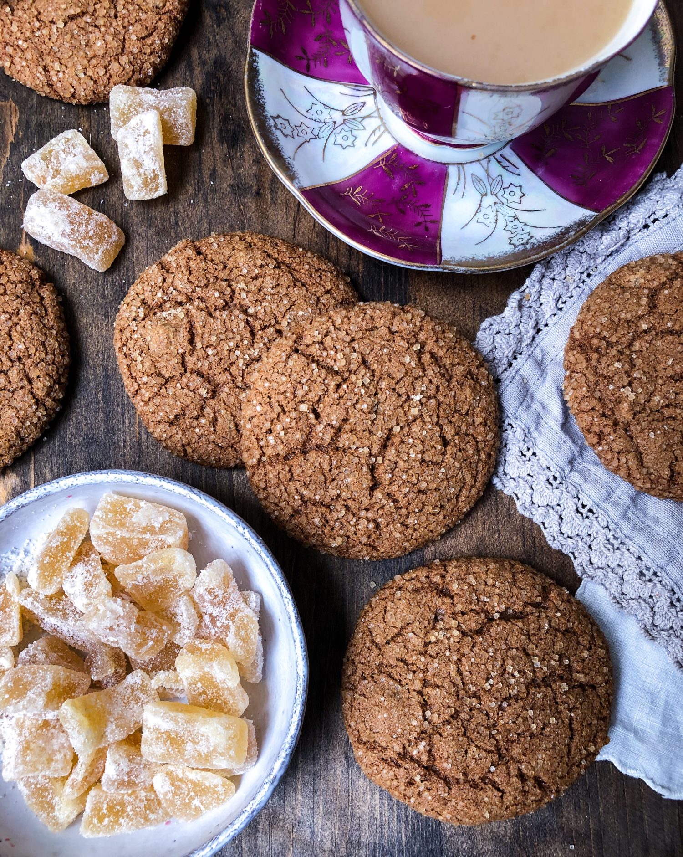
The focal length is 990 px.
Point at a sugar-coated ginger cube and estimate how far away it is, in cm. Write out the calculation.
Position in the image: (228, 617)
Opposite edges: (205, 568), (259, 680)
Apparent span = sqrt((259 - 205)**2 + (680 - 568)**2) = 124 px
Physical span ~ 3.8 cm
Distance = focal length * physical span / apparent span = 990 * 3.8 / 124 = 30.3 cm
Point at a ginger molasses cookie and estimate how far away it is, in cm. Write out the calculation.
Position in the image: (476, 689)
Opposite edges: (342, 684), (609, 694)
Apparent span = sqrt((609 - 342)**2 + (694 - 684)**2) = 267 px
Physical span ~ 8.5 cm
Distance = focal length * physical span / apparent span = 990 * 8.5 / 267 = 31.5 cm
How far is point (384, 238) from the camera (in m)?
0.31
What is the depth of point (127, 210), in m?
0.35
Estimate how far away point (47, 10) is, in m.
0.33
